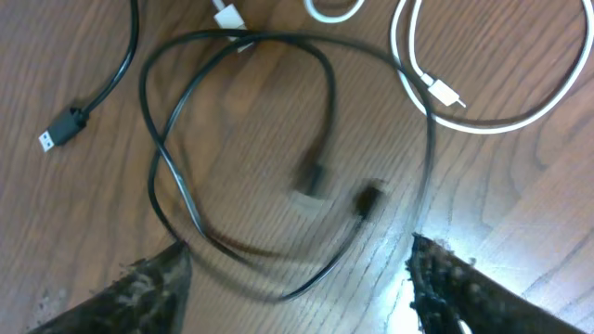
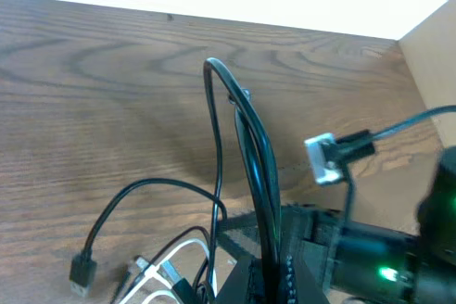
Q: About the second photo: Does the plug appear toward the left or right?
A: Left
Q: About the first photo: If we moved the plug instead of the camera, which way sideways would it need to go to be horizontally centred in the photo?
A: Right
